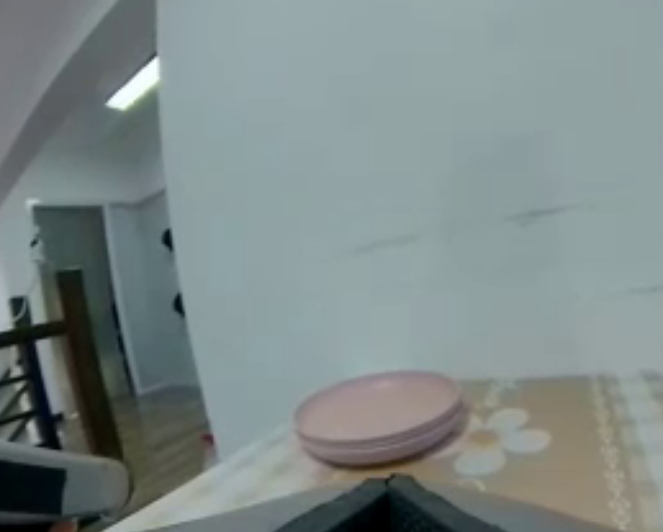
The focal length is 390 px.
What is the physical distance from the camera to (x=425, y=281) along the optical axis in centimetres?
73.0

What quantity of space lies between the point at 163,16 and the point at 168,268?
3.778 meters

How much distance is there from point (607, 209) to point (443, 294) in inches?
12.94

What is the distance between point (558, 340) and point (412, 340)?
28.2cm

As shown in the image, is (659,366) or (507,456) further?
(659,366)

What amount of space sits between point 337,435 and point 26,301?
10.958 feet

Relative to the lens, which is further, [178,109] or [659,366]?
[178,109]

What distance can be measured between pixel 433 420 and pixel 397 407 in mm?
164

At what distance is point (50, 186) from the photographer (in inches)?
154.85

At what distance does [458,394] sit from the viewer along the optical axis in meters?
0.500

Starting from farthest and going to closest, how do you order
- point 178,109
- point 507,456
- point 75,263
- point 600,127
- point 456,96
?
point 75,263
point 178,109
point 456,96
point 600,127
point 507,456

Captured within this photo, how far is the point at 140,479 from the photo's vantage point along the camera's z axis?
7.295 ft

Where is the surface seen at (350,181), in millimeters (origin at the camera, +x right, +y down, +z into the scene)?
(39, -179, 810)

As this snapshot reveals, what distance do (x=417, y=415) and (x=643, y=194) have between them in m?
0.509

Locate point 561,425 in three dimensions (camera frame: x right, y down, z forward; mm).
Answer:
(296, 207, 426)

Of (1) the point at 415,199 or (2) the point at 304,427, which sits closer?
(2) the point at 304,427

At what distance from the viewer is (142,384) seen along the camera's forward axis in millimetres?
4516

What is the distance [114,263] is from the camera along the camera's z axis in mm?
4474

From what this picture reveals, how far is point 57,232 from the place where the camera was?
401.6cm

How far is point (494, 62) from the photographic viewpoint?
0.623 meters

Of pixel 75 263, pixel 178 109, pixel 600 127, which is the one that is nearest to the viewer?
pixel 600 127

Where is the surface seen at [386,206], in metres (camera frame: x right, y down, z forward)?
(0.109, -0.119, 0.767)

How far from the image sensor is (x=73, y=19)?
155.4cm
